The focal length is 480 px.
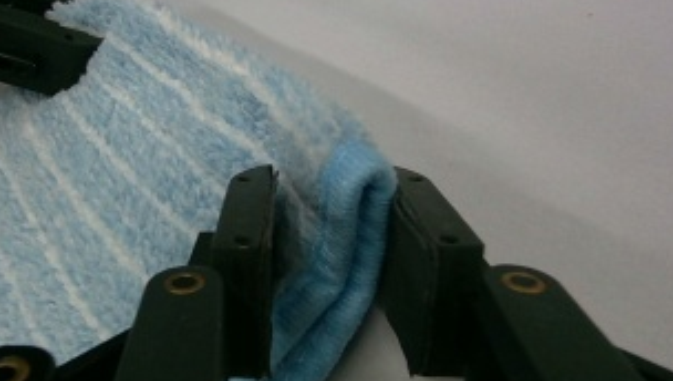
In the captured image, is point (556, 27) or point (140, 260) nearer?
point (140, 260)

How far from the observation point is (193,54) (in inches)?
4.95

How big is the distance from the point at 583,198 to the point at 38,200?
5.20 inches

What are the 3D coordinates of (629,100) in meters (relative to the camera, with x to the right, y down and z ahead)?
(0.066, -0.020, 0.115)

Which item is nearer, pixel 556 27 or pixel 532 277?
pixel 532 277

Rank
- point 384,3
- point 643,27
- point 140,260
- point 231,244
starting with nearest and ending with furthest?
point 231,244 < point 140,260 < point 643,27 < point 384,3

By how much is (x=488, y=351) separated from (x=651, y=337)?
0.047m

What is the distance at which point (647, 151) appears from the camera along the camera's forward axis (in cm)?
11.0

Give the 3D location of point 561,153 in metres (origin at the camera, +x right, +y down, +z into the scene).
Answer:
(0.050, -0.008, 0.114)

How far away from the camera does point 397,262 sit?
0.084m

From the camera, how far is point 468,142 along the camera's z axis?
12.1 cm

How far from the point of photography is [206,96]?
0.117 meters

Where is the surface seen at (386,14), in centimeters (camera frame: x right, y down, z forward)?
(1.5, -5.3, 14.4)

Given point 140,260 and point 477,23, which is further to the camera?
point 477,23

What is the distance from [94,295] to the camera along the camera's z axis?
9.8cm

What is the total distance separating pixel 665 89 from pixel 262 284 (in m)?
0.102

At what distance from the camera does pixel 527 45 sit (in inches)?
5.03

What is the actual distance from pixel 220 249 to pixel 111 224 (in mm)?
54

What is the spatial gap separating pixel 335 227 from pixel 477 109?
0.189 feet

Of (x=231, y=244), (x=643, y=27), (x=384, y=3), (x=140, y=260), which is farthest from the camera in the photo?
(x=384, y=3)

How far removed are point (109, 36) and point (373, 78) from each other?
0.082 meters

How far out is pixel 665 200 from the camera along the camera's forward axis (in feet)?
0.345

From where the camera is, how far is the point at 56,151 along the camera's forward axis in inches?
5.04
